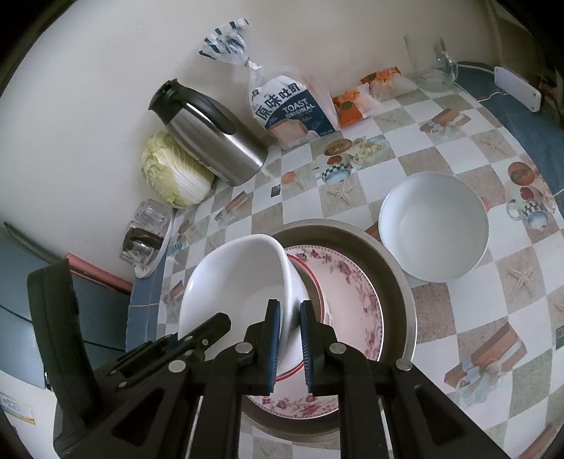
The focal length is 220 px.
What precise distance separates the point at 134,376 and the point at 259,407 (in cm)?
14.3

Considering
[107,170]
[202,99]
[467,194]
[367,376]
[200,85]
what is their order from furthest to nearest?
[107,170] → [200,85] → [202,99] → [467,194] → [367,376]

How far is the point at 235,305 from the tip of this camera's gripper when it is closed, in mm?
86

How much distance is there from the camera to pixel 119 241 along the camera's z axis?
87.6 centimetres

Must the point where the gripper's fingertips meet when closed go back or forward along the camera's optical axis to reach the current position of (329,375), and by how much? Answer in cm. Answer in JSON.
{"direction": "back", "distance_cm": 6.2}

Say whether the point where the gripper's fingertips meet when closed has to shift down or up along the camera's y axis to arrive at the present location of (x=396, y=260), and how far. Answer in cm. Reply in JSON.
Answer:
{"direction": "up", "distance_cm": 2.6}

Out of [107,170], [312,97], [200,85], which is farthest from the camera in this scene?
[107,170]

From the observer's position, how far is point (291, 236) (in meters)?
0.248

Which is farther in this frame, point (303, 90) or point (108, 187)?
point (108, 187)

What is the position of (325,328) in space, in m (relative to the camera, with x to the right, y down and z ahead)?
(0.018, 0.037, 0.095)

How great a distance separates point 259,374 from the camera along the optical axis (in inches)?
2.70

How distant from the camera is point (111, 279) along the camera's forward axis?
122.7 centimetres

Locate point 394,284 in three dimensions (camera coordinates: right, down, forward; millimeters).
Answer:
(93, 31, 167)

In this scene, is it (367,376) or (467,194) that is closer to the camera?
(367,376)

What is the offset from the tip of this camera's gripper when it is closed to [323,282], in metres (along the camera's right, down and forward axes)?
(0.039, 0.000, 0.101)

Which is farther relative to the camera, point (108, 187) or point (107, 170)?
point (108, 187)

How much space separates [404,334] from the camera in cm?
14.6

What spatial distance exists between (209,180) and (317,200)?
1.042ft

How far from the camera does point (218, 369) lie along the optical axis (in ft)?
0.215

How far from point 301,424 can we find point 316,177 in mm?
340

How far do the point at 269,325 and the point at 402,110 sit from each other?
0.409 metres

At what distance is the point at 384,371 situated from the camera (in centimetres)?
6.7

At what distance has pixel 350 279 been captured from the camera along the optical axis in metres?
0.205

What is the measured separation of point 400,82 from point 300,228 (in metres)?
0.364

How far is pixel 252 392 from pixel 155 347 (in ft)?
0.435

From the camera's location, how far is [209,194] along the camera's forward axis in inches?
20.99

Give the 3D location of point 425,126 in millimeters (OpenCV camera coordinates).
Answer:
(226, -198, 255)
